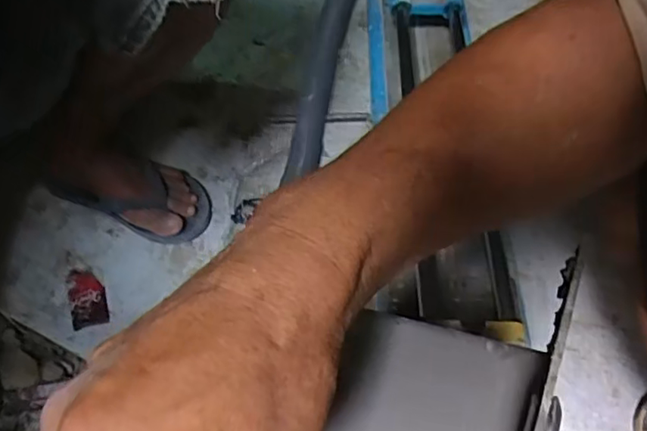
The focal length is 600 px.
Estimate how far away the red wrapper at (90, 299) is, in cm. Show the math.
Opposite edges: (77, 268), (87, 327)
Actual span ≈ 7.3 cm
Apparent span = sqrt((87 - 77)^2 + (327 - 268)^2) = 60 px
Distance from the camera = focal length * actual span / apparent span = 600 * 7.3 / 60 = 73.0 cm
